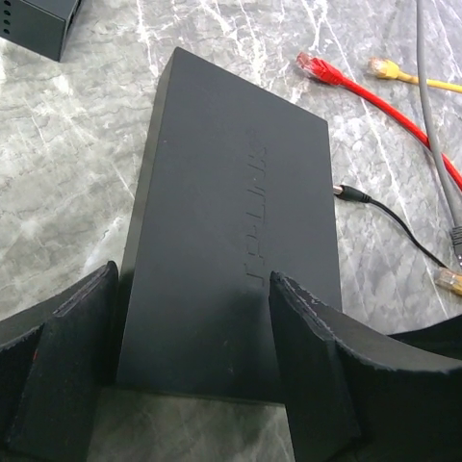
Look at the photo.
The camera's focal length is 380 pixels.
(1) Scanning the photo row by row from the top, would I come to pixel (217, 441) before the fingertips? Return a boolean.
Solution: false
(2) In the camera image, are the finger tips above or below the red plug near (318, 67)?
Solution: below
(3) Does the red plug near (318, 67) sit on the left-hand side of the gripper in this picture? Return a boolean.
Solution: false
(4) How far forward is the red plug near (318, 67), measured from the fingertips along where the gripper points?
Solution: 7.4 inches
